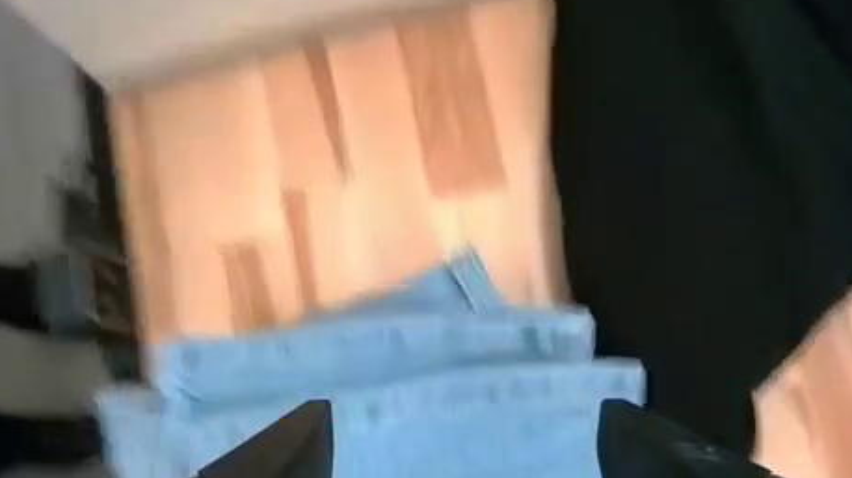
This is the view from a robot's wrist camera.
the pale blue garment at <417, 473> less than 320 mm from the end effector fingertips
yes
